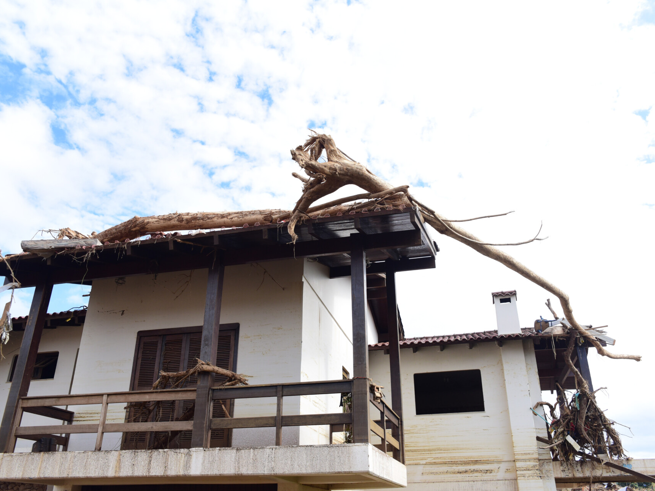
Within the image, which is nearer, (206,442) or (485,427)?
(206,442)

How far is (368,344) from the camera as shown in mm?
13580

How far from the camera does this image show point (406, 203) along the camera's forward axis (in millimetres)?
7701

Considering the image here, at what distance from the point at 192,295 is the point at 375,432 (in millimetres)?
4439

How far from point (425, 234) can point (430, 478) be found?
6326mm

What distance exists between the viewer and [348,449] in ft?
21.1

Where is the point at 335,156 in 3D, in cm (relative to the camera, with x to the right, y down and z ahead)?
(13, -139, 824)

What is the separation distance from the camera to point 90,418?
9586 mm

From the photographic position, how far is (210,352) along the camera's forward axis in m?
7.77

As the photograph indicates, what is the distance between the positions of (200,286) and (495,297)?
7512mm

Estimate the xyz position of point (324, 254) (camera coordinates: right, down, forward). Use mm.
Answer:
(-48, 141, 8297)

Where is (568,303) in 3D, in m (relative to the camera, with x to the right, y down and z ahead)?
(5.18, 1.25, 11.40)

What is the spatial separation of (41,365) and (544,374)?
12.8 meters

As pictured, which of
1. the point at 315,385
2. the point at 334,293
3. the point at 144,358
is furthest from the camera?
the point at 334,293

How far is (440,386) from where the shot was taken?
12.7 metres

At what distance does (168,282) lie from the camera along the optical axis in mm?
10212

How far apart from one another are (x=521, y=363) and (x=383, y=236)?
604 centimetres

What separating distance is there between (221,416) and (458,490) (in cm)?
591

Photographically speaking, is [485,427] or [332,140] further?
[485,427]

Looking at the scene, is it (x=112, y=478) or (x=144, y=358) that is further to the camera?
(x=144, y=358)

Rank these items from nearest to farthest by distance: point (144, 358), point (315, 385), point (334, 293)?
1. point (315, 385)
2. point (144, 358)
3. point (334, 293)

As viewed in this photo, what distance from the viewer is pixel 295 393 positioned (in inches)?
274

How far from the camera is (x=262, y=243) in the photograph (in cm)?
854
